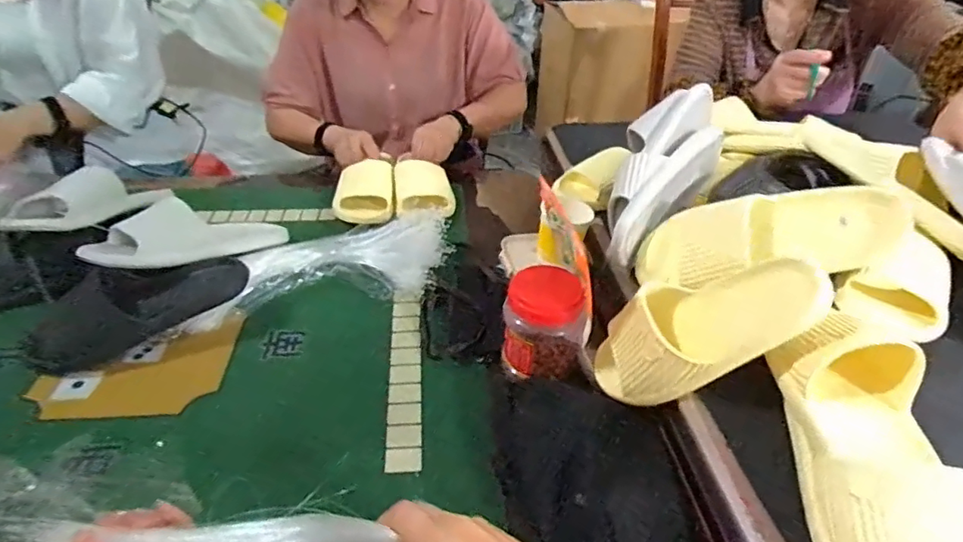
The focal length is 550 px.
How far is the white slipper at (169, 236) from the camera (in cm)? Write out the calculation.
Opposite edges: (84, 261), (277, 225)
True size across the line of sight ~ 29.4 cm
Apparent size = sqrt((277 - 84)**2 + (261 - 225)**2) = 196 px
Distance from the camera = focal length * true size / apparent size = 550 * 29.4 / 196 = 82.5 cm
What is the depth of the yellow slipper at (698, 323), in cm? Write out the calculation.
Opposite edges: (599, 387), (828, 273)
True size across the line of sight ~ 25.3 cm
Apparent size = sqrt((828 - 599)**2 + (387 - 273)**2) = 256 px
Distance from the camera = focal length * true size / apparent size = 550 * 25.3 / 256 = 54.4 cm
